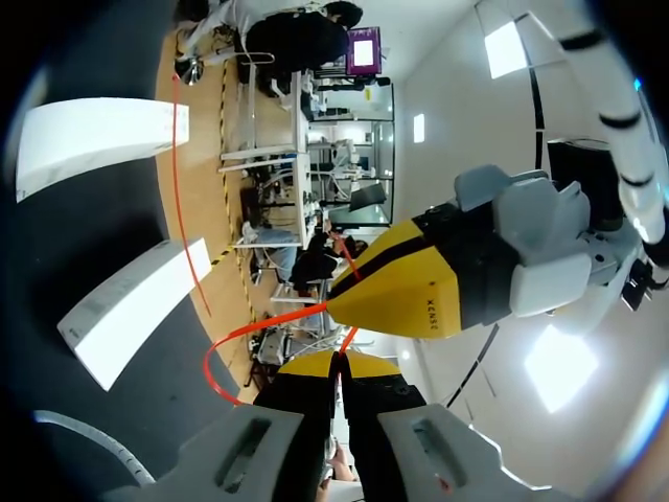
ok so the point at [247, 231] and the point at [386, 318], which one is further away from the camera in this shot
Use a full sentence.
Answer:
Of the point at [247, 231] and the point at [386, 318], the camera is farther from the point at [247, 231].
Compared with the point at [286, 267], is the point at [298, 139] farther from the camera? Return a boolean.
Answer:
False
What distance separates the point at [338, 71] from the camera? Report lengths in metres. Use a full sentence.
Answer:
The camera sees the point at [338, 71] at a depth of 2.08 metres.
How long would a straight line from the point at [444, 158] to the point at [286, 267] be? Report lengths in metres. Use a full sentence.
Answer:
The distance from the point at [444, 158] to the point at [286, 267] is 2.86 metres.
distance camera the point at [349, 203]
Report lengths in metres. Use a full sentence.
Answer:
The range from the camera to the point at [349, 203] is 2.11 metres.
